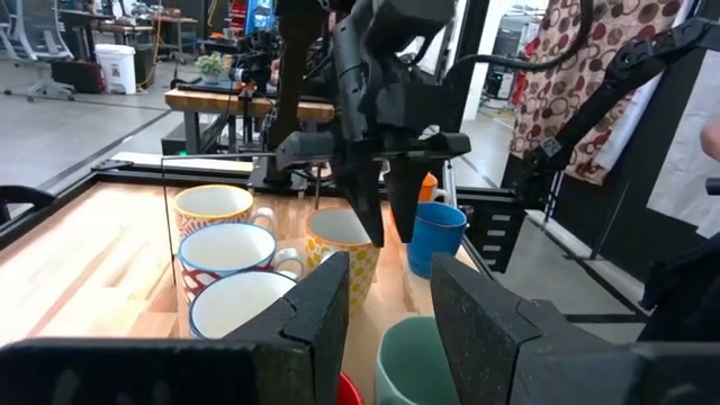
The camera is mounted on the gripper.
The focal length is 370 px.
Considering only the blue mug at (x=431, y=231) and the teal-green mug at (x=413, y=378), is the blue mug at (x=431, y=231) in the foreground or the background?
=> the background
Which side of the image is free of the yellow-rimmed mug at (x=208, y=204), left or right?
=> right
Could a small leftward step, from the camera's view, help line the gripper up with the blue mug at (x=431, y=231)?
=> no
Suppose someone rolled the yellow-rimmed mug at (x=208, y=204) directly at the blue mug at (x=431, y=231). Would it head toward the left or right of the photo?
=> right
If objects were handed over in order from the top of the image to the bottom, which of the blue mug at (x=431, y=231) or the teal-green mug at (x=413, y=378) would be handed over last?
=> the teal-green mug
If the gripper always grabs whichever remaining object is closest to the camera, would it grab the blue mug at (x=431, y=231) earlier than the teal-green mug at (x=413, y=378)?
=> no
